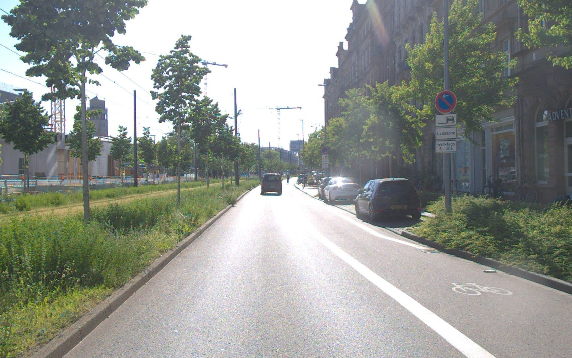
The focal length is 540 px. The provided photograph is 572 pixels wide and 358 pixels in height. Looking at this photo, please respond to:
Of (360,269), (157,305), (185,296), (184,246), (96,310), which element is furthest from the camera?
(184,246)

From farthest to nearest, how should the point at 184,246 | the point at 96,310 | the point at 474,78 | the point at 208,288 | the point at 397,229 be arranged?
the point at 474,78 → the point at 397,229 → the point at 184,246 → the point at 208,288 → the point at 96,310

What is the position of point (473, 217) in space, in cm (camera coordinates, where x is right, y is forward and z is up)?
(424, 1235, -83)

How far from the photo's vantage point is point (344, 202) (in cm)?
3062

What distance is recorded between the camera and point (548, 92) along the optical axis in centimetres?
2140

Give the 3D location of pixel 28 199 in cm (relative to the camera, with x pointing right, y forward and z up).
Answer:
(-1215, 2553, -89)

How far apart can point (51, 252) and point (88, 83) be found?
10.4 ft

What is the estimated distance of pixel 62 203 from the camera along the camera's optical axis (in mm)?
29326

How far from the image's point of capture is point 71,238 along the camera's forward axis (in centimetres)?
771

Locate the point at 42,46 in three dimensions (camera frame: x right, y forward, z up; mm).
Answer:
(-3940, 8725, 2038)

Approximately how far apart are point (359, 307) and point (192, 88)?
13839mm

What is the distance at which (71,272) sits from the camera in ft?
24.4

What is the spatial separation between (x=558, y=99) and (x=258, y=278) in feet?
57.3

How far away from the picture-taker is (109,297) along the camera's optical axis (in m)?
6.49

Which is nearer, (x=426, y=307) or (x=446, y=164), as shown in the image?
(x=426, y=307)

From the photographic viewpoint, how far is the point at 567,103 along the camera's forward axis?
2113cm

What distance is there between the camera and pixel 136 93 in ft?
177

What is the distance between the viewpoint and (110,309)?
233 inches

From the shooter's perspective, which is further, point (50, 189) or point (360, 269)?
point (50, 189)

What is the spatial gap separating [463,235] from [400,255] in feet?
5.50

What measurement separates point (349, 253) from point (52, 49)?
21.8 feet

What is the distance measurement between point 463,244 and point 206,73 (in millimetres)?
11177

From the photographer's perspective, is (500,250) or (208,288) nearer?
(208,288)
